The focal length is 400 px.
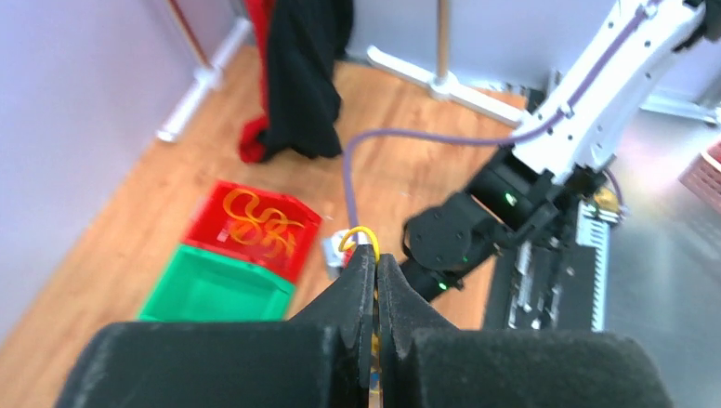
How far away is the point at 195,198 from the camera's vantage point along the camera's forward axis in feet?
2.465

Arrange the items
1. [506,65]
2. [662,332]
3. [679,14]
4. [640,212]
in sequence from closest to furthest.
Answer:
[679,14] → [662,332] → [640,212] → [506,65]

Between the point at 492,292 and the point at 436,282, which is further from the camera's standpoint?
the point at 492,292

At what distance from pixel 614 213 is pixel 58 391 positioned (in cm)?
90.4

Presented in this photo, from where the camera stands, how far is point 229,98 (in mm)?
873

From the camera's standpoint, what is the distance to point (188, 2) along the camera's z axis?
806 mm

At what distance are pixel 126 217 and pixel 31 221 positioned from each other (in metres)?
0.135

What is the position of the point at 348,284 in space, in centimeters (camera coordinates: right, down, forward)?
(-0.3, 2.1, 10.4)

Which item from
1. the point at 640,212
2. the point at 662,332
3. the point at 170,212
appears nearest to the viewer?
the point at 662,332

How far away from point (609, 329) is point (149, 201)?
80.2 cm

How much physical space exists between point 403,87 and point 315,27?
32.8 centimetres

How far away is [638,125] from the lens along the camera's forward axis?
2.419ft

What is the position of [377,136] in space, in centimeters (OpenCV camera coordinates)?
(3.4, -13.2, 78.6)

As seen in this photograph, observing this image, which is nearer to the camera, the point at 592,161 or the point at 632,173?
the point at 592,161

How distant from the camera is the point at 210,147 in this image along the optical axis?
811mm

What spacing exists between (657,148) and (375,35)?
1.996ft

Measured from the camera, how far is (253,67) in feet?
3.009

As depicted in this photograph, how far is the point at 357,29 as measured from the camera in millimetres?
893

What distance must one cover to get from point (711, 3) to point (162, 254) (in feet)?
2.531

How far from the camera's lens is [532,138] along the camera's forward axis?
0.375 meters

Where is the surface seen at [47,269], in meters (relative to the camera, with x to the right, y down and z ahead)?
(-0.525, 0.111, 0.689)

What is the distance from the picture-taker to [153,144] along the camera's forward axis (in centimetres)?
82.7

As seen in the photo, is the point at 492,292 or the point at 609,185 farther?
the point at 609,185
